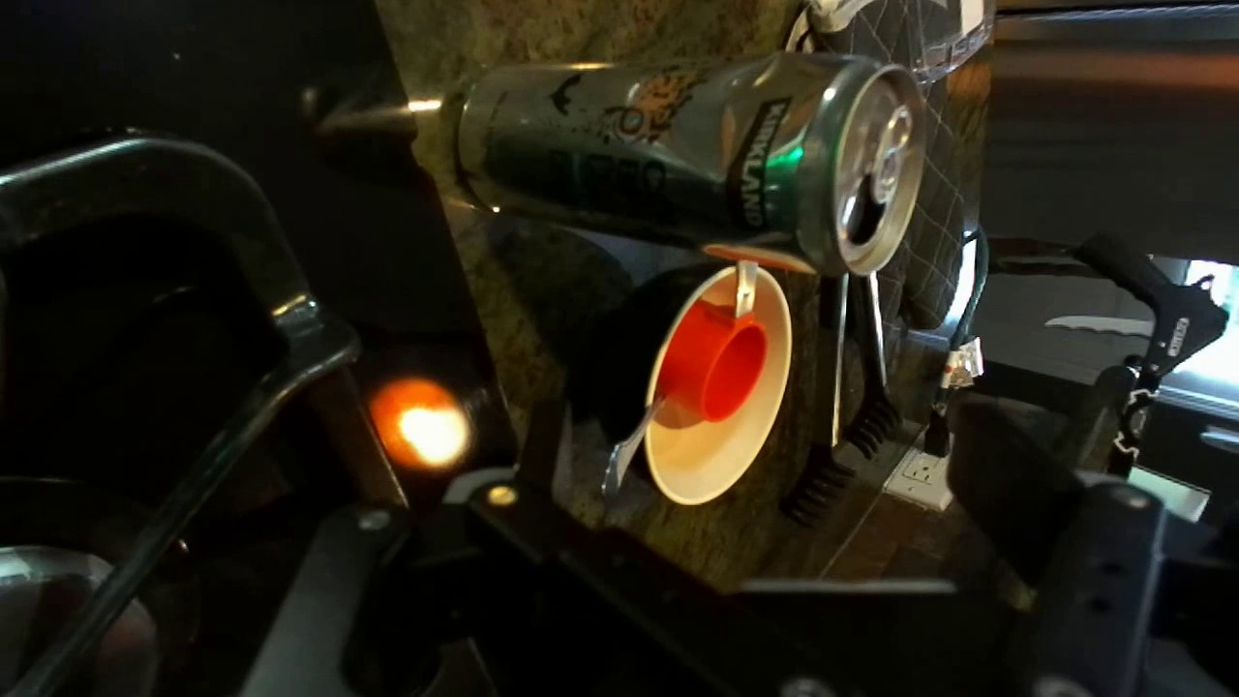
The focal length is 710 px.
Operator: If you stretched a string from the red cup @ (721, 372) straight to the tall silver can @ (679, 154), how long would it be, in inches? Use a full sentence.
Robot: Measured point to point, the red cup @ (721, 372) and the tall silver can @ (679, 154) are 6.2 in apart.
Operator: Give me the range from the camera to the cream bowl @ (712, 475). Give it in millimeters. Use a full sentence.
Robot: In camera coordinates, the cream bowl @ (712, 475) has a depth of 340 mm.
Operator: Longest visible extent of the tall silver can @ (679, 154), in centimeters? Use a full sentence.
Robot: The longest side of the tall silver can @ (679, 154) is approximately 15.9 cm.
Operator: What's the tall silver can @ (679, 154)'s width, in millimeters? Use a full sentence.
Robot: The width across the tall silver can @ (679, 154) works out to 54 mm.
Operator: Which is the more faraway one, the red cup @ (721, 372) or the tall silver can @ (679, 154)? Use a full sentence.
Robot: Comparing the red cup @ (721, 372) with the tall silver can @ (679, 154), the object at greater depth is the red cup.
